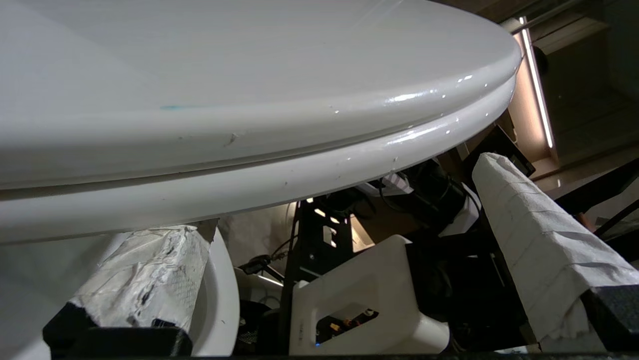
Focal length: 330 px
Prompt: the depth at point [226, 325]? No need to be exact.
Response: Approximately 39 cm

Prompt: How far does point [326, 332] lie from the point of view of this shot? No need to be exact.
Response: Approximately 49 cm

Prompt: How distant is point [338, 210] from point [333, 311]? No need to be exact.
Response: Approximately 24 cm

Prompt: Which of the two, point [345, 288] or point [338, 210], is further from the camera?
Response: Point [338, 210]

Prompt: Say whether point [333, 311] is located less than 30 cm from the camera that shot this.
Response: Nope

